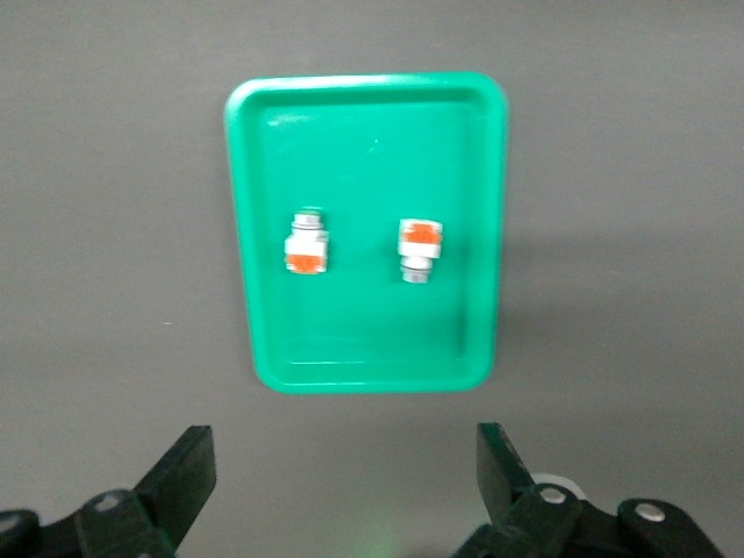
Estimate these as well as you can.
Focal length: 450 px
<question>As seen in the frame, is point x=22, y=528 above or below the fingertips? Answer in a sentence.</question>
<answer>Point x=22, y=528 appears below the fingertips in the frame.</answer>
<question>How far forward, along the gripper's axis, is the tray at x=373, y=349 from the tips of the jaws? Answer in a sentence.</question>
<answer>Looking down the gripper's axis, the fingertips are behind the tray at x=373, y=349 by 357 mm.</answer>
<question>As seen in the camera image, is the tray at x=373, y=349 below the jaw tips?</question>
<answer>No.</answer>
